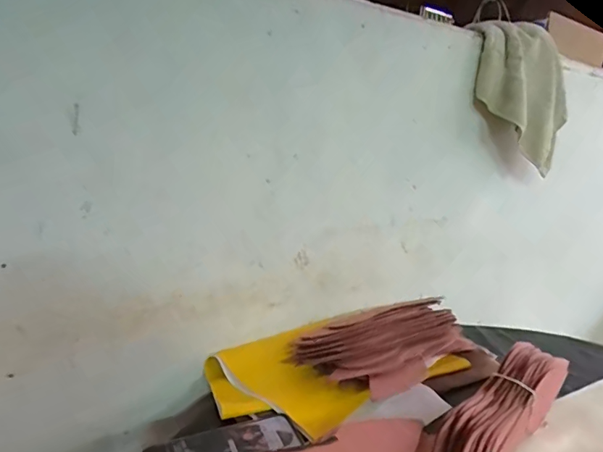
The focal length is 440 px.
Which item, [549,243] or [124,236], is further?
[549,243]

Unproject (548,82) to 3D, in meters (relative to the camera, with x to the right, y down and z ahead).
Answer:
(0.460, -0.267, 0.824)

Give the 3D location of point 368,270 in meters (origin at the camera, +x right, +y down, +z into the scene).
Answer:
(0.114, 0.076, 0.751)

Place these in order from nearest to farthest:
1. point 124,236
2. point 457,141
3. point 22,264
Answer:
point 22,264 → point 124,236 → point 457,141

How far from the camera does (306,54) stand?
2.057 ft

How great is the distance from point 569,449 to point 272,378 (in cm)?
35.6

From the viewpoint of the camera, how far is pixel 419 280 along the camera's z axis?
832mm

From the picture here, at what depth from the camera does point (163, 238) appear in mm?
553

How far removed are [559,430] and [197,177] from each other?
0.547 metres

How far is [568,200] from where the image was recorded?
1.132m

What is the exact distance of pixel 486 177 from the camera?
91.8cm

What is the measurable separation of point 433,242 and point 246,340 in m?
0.404

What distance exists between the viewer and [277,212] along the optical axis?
2.063 ft

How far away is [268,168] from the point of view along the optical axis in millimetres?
618

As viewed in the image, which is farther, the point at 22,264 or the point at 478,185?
the point at 478,185

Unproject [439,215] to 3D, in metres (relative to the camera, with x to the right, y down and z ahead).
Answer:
(0.258, -0.020, 0.827)

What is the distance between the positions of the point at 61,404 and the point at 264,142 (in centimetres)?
41.9

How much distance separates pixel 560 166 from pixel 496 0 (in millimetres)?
533

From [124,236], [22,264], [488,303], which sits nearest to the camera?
[22,264]

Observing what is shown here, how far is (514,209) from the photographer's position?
39.20 inches

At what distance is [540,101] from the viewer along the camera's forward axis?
82.4 centimetres

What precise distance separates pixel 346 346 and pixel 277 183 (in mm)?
244

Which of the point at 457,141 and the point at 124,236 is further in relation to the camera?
the point at 457,141
